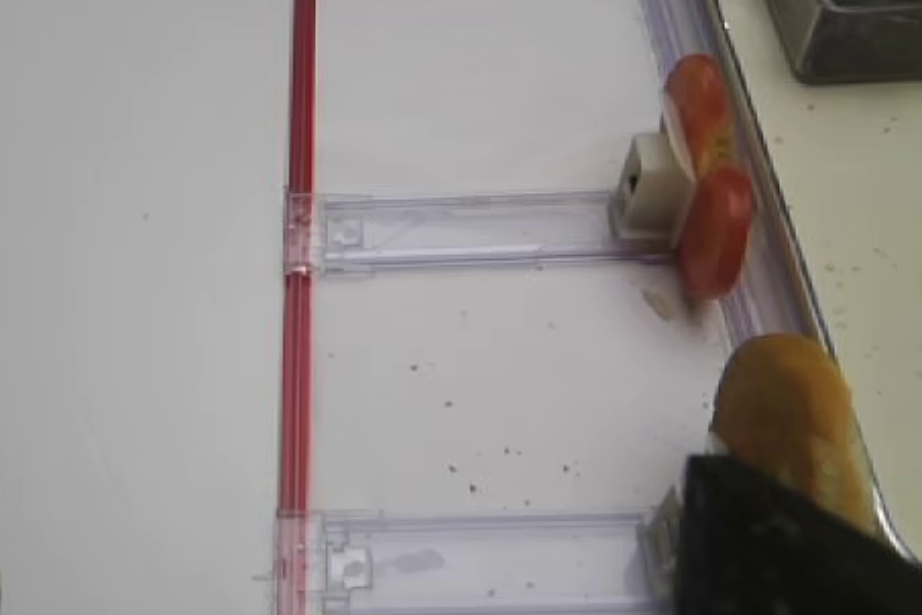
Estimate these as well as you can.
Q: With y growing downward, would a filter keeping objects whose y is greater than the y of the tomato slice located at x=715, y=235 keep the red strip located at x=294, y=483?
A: Yes.
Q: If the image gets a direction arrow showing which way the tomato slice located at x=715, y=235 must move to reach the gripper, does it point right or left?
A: Left.
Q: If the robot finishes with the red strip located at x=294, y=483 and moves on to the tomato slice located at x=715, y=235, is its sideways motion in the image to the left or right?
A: Right.
